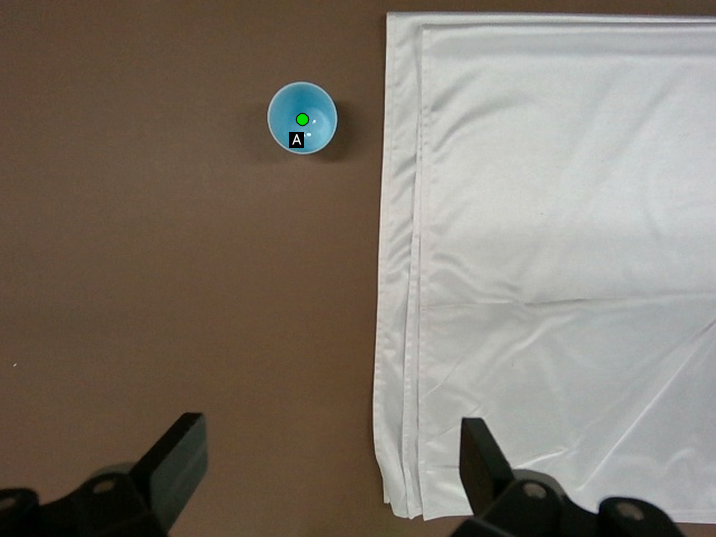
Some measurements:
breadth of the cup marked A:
0.080 meters.
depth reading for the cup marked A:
0.543 meters.
